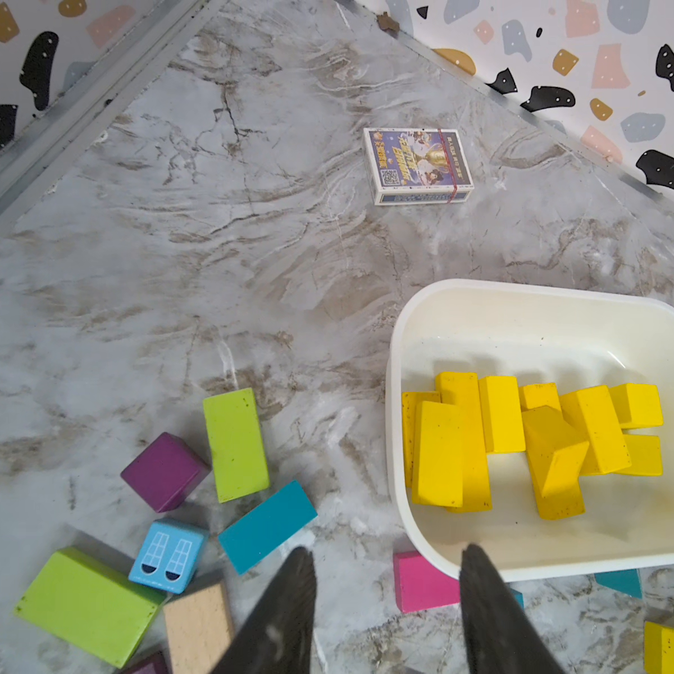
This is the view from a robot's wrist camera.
Image question: is the short yellow block @ <438, 424> up or down from the small teal cube @ <165, 565>? Format: JSON Answer: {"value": "up"}
Seen from the wrist camera, is moving the short yellow block @ <438, 424> toward the small teal cube @ <165, 565> a move to the right or to the left? Format: JSON Answer: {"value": "left"}
